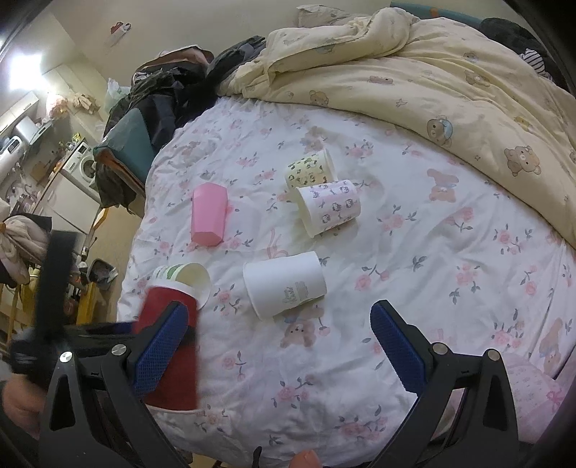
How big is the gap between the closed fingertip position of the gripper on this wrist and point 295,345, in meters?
0.14

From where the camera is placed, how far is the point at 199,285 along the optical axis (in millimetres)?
311

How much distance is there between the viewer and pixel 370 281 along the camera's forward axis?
24.3cm

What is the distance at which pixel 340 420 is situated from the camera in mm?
161

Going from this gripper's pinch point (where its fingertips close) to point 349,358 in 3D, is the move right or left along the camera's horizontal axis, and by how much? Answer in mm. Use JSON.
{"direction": "right", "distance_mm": 72}

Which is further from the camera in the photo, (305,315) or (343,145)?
(343,145)

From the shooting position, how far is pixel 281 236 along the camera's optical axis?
0.32m

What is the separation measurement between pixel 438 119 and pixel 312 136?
252 mm

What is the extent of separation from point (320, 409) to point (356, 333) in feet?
0.30

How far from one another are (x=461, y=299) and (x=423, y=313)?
49mm

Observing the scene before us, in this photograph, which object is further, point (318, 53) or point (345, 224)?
point (318, 53)

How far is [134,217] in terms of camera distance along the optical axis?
151.9 centimetres

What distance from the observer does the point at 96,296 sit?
4.240 feet

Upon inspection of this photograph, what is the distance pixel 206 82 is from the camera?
77.6 cm

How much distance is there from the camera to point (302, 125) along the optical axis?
0.45m

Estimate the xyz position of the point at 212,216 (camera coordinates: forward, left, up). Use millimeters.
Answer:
(344, 107, 37)

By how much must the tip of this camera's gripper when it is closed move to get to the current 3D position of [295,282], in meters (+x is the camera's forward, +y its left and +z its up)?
(0.095, -0.015, -0.007)

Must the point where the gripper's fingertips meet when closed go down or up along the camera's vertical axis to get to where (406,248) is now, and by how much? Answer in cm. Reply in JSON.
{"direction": "up", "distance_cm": 2.6}

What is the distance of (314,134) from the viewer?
0.41 metres

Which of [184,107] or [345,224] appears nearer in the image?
[345,224]

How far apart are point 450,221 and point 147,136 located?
867 mm

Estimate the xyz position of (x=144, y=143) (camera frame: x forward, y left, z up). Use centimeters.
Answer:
(60.4, 45.8, 32.9)

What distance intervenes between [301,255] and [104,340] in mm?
205

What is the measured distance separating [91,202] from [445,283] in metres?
3.05

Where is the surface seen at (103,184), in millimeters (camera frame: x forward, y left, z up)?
(726, 775, 244)

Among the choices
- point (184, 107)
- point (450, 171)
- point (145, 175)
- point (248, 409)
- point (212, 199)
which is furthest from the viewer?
point (184, 107)

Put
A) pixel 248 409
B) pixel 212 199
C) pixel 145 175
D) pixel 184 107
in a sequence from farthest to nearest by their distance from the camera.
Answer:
pixel 184 107 > pixel 145 175 > pixel 212 199 > pixel 248 409
